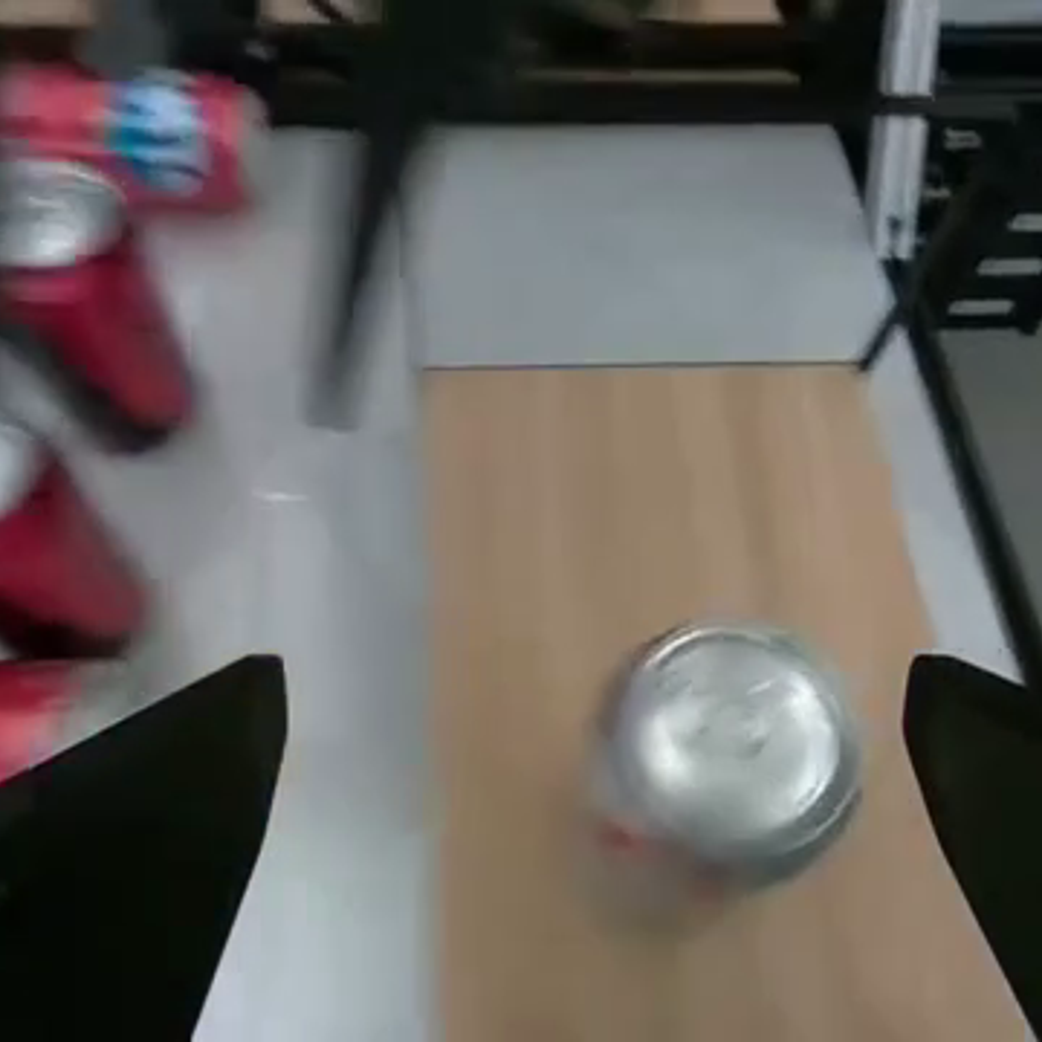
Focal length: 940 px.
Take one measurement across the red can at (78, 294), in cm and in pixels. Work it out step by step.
Physical size ~ 12.4 cm
Endpoints: (25, 160), (139, 448)
Size in pixels = sqrt((139 - 25)**2 + (448 - 160)**2) = 310 px
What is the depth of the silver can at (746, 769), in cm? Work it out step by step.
Physical size ~ 6.1 cm
Endpoints: (591, 769), (858, 769)
Size in pixels = 858 - 591 = 267 px
Distance = focal length * physical size / size in pixels = 940 * 6.1 / 267 = 21.5 cm
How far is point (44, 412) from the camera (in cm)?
44.0
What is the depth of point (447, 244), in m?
0.501
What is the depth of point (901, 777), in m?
0.333
